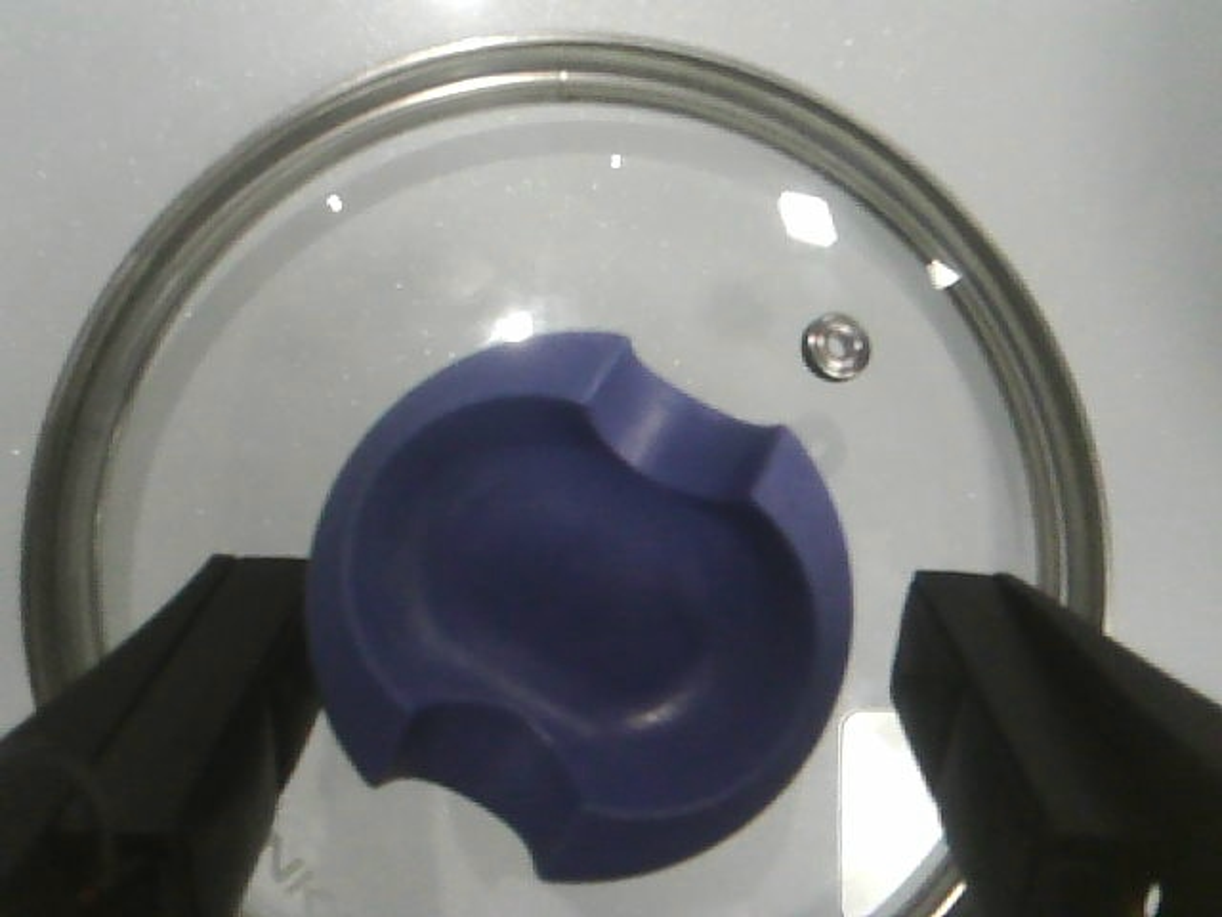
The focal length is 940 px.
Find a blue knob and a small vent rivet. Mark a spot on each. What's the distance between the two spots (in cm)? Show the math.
Blue knob: pixel (585, 640), depth ≈ 10.5 cm
Small vent rivet: pixel (837, 344), depth ≈ 15.6 cm
Gap in the image plane ≈ 5.5 cm
Depth gap = 15.6 - 10.5 = 5.1 cm
Straight-line distance = sqrt(gap in the image plane^2 + depth gap^2) = sqrt(5.5^2 + 5.1^2) = 7.5 cm
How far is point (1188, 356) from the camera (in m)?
0.16
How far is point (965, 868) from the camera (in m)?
0.09
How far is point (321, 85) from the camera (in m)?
0.16
